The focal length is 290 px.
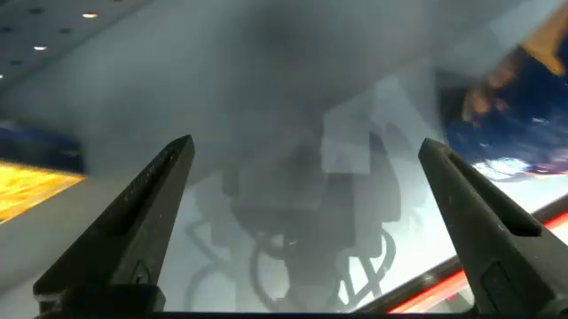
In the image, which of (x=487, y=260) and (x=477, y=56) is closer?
(x=487, y=260)

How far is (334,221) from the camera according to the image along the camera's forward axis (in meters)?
0.18

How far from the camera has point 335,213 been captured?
0.590 feet

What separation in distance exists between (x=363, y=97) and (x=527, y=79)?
0.312 ft

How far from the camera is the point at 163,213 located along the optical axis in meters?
0.10

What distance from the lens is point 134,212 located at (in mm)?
88

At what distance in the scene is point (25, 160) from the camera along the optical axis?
0.538ft

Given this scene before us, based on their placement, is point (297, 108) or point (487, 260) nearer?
point (487, 260)

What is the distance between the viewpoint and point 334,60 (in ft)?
0.65

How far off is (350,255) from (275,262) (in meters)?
0.05

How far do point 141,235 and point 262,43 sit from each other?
168 millimetres

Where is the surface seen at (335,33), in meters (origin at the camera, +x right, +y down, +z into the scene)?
(0.037, -0.093, 0.201)

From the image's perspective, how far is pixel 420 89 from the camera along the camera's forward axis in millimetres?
185

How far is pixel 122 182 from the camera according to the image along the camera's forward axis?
0.21m

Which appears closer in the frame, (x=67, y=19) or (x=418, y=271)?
(x=418, y=271)

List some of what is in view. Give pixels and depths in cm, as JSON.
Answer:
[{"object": "blue can", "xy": [524, 115], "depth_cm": 11.1}]

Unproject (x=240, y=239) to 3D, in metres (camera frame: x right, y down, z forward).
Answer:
(-0.026, 0.046, 0.186)

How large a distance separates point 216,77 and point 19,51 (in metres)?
0.16
